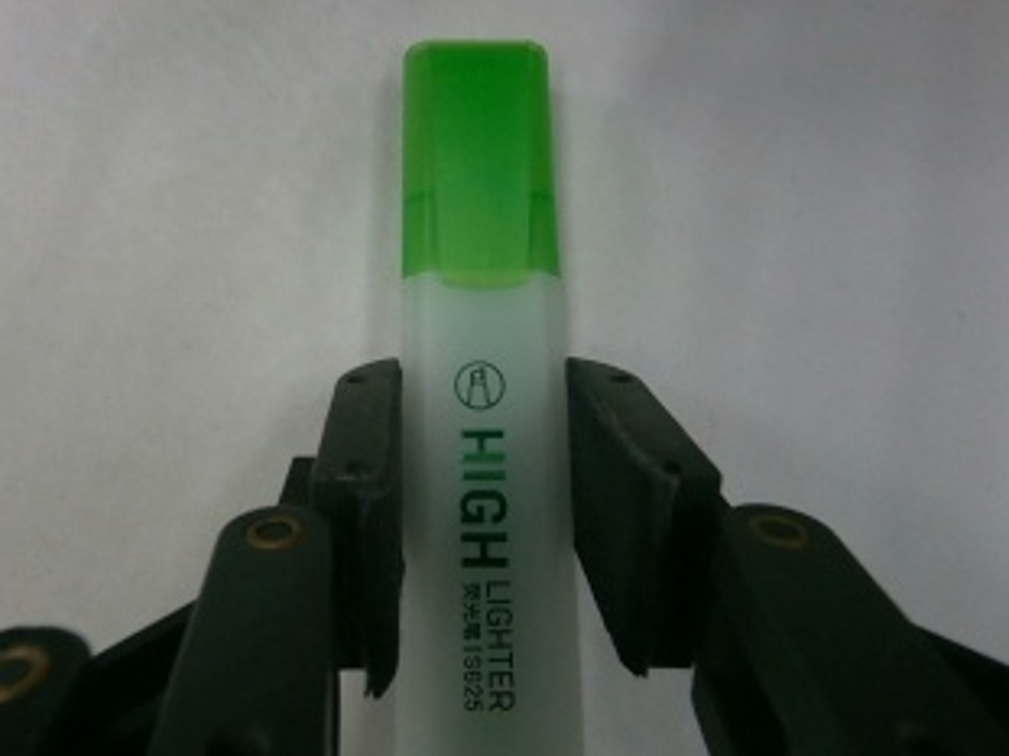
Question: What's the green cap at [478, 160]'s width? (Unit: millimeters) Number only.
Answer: 21

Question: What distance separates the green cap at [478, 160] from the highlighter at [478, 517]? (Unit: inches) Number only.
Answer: 1.9

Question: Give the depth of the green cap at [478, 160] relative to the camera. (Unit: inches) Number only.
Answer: 3.8

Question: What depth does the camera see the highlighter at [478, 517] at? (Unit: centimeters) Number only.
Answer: 8.4

